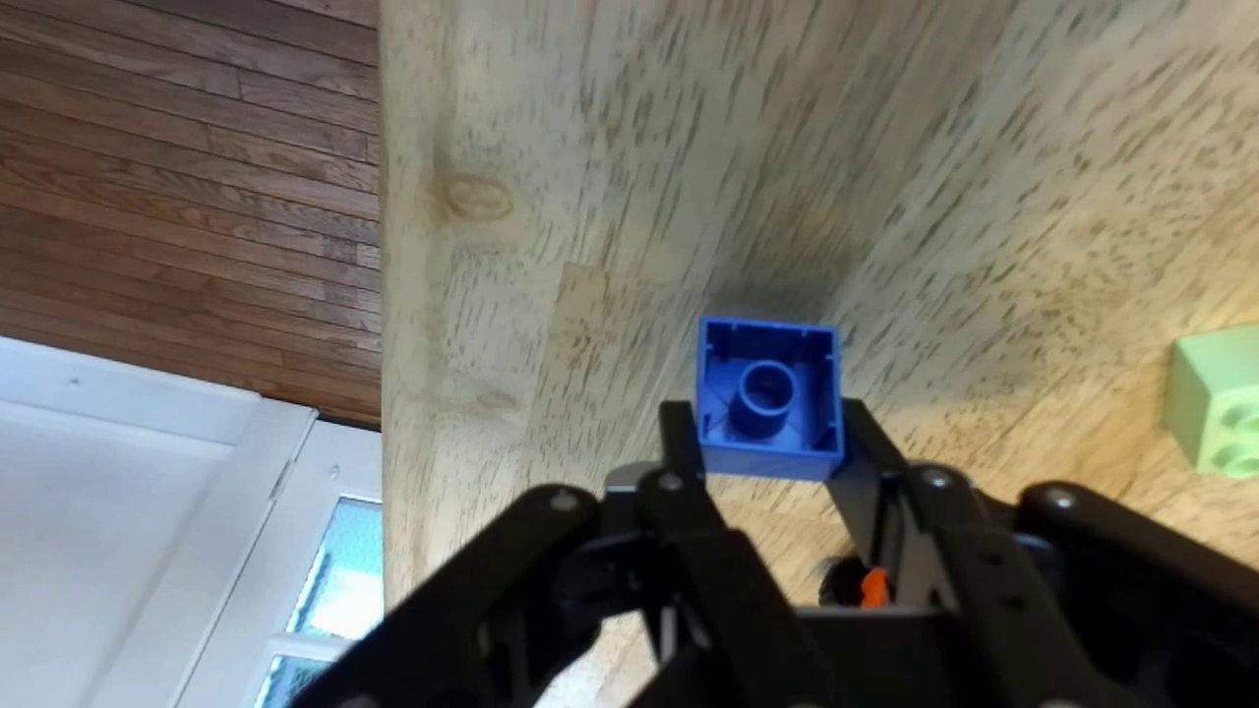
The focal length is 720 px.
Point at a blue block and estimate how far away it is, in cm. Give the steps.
Location: (770, 397)
Edge pixels: (767, 477), (775, 323)
Apparent span = sqrt((775 - 767)**2 + (477 - 323)**2) = 154 px
True span ~ 3.4 cm
Distance from the camera = focal length * true span / apparent span = 720 * 3.4 / 154 = 15.9 cm
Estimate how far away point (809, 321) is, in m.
0.178
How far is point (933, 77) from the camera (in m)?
0.133
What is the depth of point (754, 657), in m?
0.077
